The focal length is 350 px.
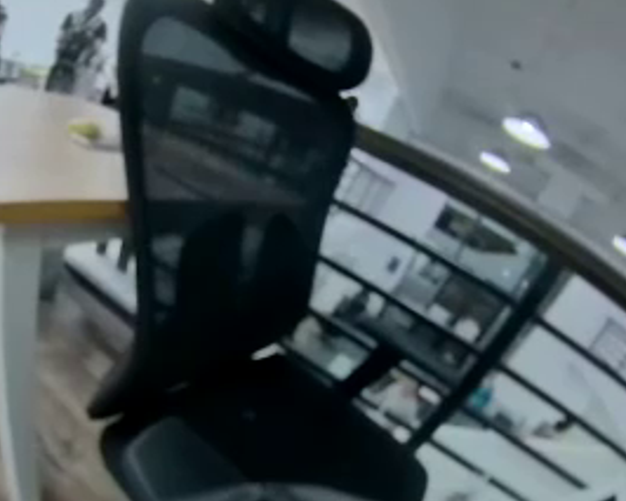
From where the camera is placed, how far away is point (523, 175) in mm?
5269

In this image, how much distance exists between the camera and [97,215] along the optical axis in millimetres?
371

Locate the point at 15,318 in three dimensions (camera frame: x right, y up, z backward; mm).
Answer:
(-357, -71, -332)

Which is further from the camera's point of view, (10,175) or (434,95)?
(434,95)

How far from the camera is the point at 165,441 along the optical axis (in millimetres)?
271

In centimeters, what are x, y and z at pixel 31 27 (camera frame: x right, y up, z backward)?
(-331.8, 298.0, -333.8)

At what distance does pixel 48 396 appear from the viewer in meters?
0.785

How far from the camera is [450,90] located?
4886 mm

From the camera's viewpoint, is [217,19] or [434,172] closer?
[217,19]

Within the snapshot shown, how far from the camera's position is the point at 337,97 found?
2.128 ft

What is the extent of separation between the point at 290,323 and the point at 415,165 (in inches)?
21.83

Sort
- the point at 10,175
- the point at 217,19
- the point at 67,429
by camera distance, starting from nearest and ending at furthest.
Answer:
1. the point at 10,175
2. the point at 217,19
3. the point at 67,429

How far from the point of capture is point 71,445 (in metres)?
0.688

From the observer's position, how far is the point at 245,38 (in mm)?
429

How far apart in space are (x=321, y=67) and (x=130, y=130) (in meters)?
0.360

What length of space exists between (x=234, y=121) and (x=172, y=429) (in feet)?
1.247

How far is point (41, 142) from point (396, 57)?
12.327 ft

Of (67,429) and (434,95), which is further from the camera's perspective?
(434,95)

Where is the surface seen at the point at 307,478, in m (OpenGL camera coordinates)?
(0.000, -0.365, -0.497)

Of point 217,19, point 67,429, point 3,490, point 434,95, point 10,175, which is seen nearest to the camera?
point 10,175

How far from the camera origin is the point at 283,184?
583 millimetres

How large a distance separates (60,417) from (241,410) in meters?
0.609

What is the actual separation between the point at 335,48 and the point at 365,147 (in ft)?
1.462
